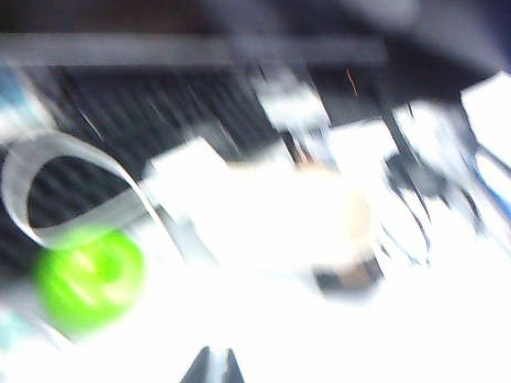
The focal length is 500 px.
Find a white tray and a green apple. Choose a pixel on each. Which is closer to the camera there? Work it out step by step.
White tray: pixel (278, 221), depth ≈ 57.2 cm
Green apple: pixel (88, 276), depth ≈ 37.2 cm
Compare the depths: 37.2 < 57.2
Closer to the camera: green apple
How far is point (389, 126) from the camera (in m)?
0.86
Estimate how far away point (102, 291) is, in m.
0.37
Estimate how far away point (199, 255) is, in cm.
51.0
